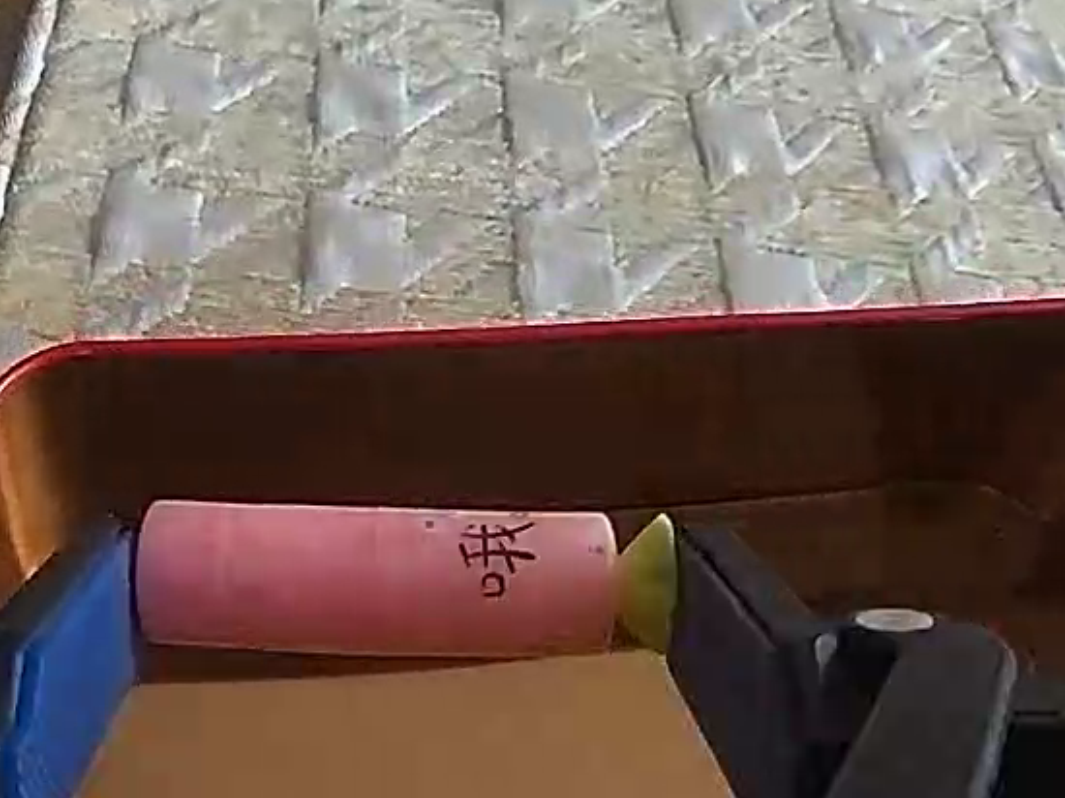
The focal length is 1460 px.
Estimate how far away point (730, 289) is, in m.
0.296
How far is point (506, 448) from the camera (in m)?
0.225
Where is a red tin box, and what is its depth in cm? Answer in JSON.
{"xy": [556, 339], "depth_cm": 20.5}
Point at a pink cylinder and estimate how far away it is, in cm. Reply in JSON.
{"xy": [372, 576], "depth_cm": 15.0}
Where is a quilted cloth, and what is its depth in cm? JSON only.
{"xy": [808, 0], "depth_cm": 36.5}
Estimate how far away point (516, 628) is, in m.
0.149
